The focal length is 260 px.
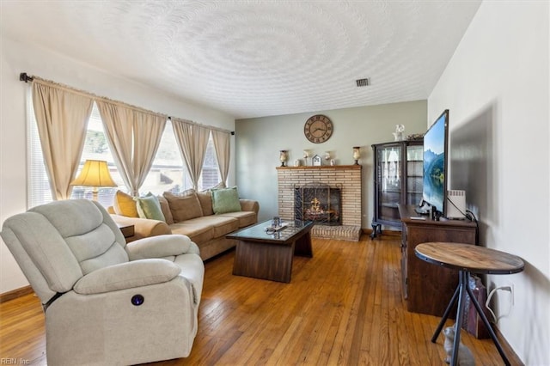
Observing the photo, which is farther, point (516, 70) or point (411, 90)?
point (411, 90)

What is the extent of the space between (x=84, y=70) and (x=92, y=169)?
4.31ft

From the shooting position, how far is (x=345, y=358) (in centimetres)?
162

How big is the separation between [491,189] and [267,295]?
2036 millimetres

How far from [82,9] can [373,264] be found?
3.89 metres

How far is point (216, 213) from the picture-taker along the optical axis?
4488mm

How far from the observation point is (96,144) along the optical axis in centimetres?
328

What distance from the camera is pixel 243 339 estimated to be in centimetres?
181

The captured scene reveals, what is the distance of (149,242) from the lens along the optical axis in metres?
2.21

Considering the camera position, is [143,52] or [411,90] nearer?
[143,52]

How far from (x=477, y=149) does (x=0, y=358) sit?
373 cm

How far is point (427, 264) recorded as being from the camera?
212 centimetres

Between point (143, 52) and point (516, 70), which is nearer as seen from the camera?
point (516, 70)

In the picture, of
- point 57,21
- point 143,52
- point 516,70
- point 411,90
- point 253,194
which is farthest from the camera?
point 253,194

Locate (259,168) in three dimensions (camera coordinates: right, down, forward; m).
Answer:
(-0.34, -0.32, 5.93)

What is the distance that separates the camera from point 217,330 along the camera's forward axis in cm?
192

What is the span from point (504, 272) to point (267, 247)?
207cm

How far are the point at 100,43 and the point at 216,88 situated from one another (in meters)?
1.59

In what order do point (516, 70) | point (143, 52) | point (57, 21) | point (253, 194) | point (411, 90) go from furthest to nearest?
point (253, 194)
point (411, 90)
point (143, 52)
point (57, 21)
point (516, 70)

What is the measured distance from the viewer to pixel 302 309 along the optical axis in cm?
222

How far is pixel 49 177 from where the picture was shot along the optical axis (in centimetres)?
272

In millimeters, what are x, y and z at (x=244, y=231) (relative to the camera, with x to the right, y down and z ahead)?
(-376, 599, 3217)

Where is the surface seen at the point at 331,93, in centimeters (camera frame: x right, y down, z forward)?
(90, -144, 419)
